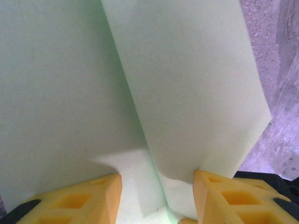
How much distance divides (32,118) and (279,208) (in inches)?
3.23

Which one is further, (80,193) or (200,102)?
(200,102)

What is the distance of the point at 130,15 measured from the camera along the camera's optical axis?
6.4 centimetres

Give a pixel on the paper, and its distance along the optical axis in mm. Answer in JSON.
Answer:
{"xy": [187, 84], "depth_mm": 87}

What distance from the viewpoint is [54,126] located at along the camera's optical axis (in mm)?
62

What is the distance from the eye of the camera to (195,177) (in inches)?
3.43

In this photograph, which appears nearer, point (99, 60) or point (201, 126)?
point (99, 60)

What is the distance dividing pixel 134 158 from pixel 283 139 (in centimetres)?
35.3

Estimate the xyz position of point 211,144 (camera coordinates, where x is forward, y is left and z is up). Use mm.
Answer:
(110, -36, -20)

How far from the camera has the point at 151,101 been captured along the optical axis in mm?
84

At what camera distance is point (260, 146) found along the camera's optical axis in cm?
25.2

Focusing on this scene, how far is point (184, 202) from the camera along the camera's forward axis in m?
0.122

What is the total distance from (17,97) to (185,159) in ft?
0.280

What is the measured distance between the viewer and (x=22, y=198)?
0.064m

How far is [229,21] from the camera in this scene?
0.092m

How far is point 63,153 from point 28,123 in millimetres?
17

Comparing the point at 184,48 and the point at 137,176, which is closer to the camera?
the point at 184,48

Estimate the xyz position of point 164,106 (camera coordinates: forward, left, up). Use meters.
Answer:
(0.088, -0.006, 0.003)
